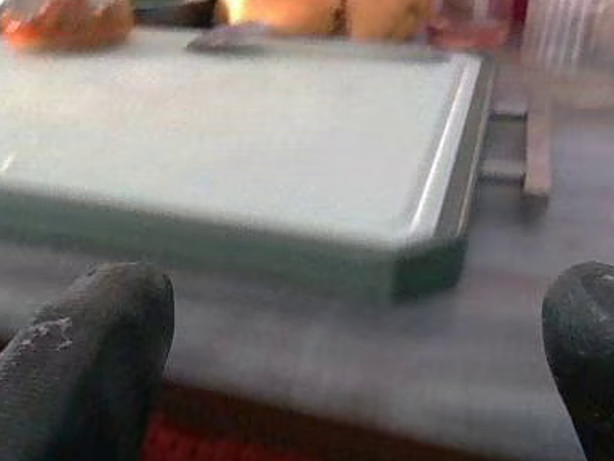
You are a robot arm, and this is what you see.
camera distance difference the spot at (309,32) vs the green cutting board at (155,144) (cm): 18.6
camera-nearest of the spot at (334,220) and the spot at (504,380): spot at (504,380)
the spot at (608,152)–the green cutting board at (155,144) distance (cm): 24.0
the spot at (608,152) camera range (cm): 35.4
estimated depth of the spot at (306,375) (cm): 21.0
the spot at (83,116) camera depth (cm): 35.1
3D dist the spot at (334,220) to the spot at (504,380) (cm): 8.5
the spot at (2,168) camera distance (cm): 29.1
